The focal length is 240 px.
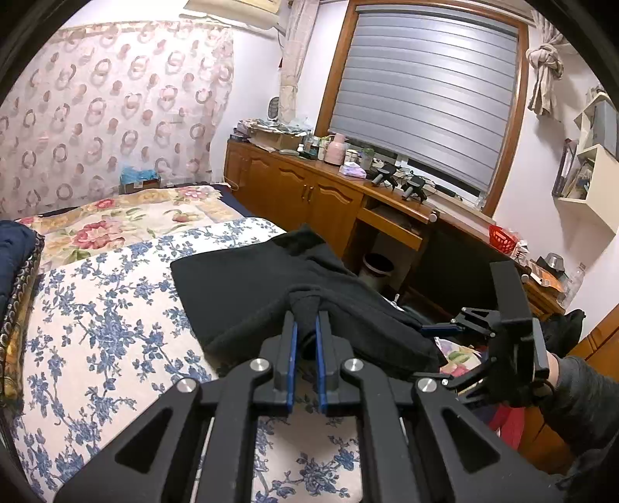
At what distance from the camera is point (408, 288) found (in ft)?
3.142

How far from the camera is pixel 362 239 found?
1.534 m

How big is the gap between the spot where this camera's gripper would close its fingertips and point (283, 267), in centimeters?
23.2

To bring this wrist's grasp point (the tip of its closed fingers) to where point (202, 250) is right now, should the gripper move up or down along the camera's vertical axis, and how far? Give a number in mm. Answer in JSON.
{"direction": "up", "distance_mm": 45}

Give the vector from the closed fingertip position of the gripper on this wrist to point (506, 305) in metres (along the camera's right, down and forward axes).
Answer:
(0.169, 0.007, 0.015)

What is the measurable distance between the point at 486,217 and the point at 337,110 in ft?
4.679

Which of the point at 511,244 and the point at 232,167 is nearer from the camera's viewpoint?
the point at 511,244

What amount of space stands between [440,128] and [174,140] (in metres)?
2.057

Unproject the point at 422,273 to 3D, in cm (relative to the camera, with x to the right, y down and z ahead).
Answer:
(46.1, 6.8, 87.6)

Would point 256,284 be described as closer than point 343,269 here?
Yes

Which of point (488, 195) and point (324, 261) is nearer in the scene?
point (324, 261)

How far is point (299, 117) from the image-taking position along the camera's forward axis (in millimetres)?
1908

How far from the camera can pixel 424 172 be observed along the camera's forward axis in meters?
1.428

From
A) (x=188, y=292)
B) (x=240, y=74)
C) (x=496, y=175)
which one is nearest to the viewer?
(x=188, y=292)

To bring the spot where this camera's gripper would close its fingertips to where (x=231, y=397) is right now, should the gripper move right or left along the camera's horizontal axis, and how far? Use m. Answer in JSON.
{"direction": "left", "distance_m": 0.023}

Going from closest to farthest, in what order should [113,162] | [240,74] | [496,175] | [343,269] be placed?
[343,269] → [496,175] → [113,162] → [240,74]

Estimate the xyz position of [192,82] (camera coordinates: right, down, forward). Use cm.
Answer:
(-95.9, -145.3, 141.6)

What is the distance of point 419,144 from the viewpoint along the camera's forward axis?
1.381 meters

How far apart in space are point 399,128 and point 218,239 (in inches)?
62.47

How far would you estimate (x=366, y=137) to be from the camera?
163.5cm

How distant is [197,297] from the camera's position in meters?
0.282

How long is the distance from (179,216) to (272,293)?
3.158 ft

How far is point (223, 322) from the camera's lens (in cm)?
25.6

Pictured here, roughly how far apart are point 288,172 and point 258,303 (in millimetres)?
1474

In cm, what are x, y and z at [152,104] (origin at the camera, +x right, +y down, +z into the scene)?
(-124.8, -122.1, 130.5)

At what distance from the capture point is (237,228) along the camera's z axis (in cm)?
47.5

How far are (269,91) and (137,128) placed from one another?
135.9 cm
